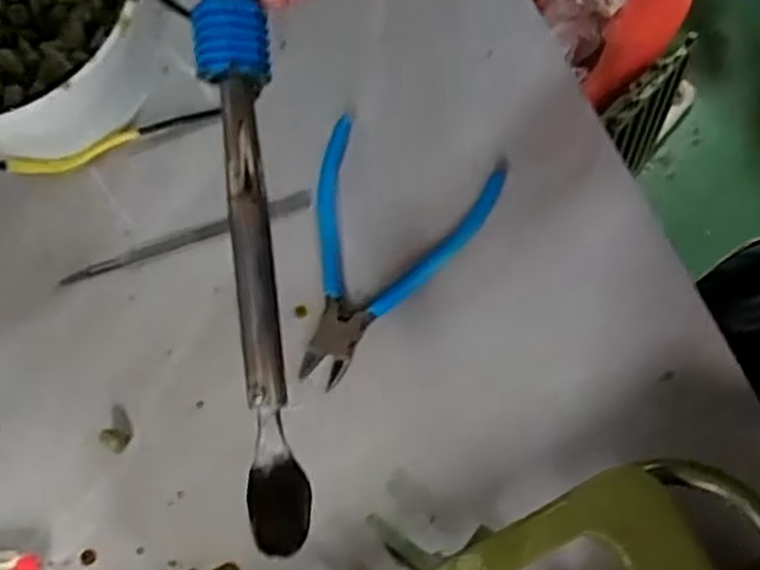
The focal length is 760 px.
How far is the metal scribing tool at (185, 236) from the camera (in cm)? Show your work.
Edges: (62, 279), (310, 198)
Actual span across the line of sight ≈ 14.5 cm
Apparent span = √((310 − 62)² + (279 − 198)²) = 261 px
Depth = focal length × actual span ÷ apparent span = 760 × 14.5 ÷ 261 = 42.2 cm
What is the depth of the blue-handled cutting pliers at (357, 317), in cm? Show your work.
Edges: (504, 163), (301, 380)
Actual span across the line of sight ≈ 16.2 cm
Apparent span = √((504 − 301)² + (380 − 163)²) = 297 px
Depth = focal length × actual span ÷ apparent span = 760 × 16.2 ÷ 297 = 41.5 cm
